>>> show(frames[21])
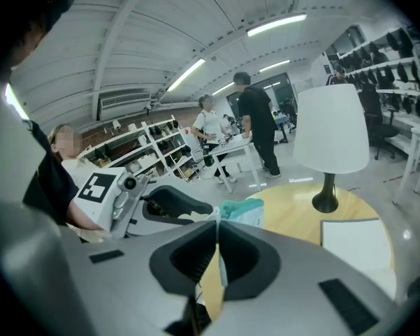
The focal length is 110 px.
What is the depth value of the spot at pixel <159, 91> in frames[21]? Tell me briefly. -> It's roughly 266 cm from the lens.
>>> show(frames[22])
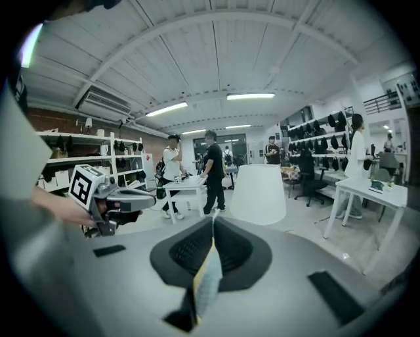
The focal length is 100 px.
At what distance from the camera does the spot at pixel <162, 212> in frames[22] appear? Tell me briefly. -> The depth is 210 cm.
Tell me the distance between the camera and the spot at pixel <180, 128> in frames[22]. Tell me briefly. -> Looks like 454 cm.
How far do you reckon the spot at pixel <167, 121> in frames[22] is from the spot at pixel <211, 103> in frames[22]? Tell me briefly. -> That's roughly 219 cm.
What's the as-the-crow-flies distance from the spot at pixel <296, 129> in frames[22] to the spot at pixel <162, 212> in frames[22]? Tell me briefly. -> It's about 438 cm.
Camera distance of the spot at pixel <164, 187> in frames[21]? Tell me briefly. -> I'd estimate 15 cm.
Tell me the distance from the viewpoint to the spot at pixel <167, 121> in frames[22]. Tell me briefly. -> Estimated at 391 cm.
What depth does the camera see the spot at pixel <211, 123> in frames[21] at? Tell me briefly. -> Around 164 cm.
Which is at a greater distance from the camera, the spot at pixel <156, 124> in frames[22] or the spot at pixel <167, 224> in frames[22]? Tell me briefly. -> The spot at pixel <156, 124> in frames[22] is farther.
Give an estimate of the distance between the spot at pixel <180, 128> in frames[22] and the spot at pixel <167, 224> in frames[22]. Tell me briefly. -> Approximately 426 cm.
